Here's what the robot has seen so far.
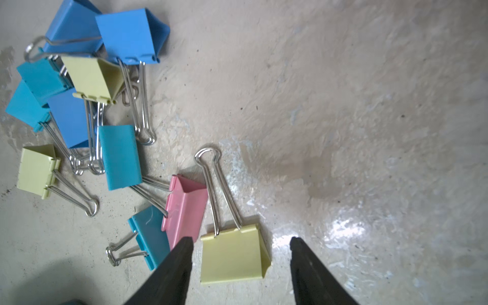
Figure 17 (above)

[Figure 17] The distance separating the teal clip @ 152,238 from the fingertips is 9.8 centimetres.
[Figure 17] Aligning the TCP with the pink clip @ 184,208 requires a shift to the left.
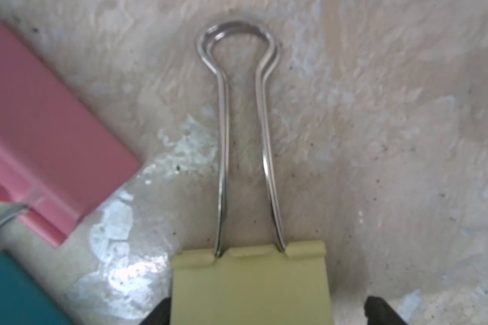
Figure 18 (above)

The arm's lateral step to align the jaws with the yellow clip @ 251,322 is 0.7 centimetres left.
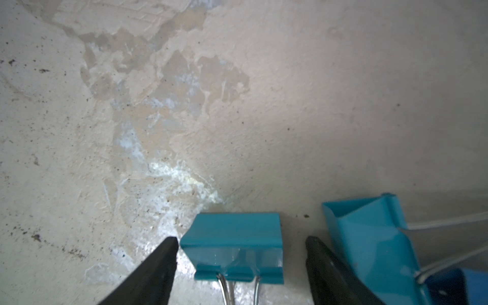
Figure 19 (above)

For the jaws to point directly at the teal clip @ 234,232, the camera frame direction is up.
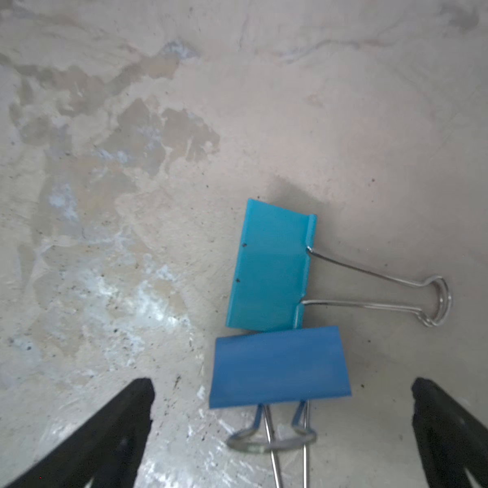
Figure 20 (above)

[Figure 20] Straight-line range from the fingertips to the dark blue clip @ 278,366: 1.2 centimetres.
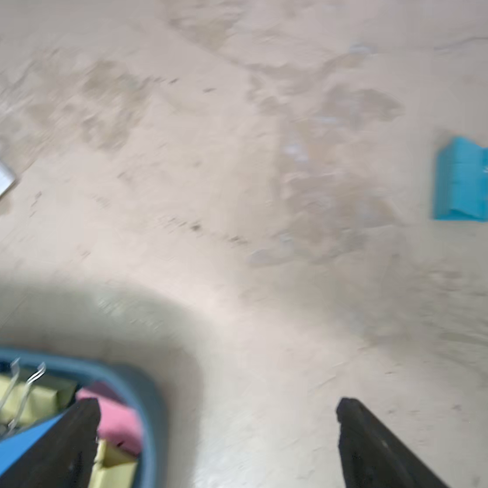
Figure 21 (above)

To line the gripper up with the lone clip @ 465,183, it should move 16.8 centimetres right and 3.6 centimetres up.
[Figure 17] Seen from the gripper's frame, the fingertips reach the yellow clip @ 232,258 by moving 0.8 centimetres left, 4.0 centimetres down and 2.1 centimetres forward.
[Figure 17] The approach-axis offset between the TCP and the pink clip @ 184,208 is 4.0 centimetres.
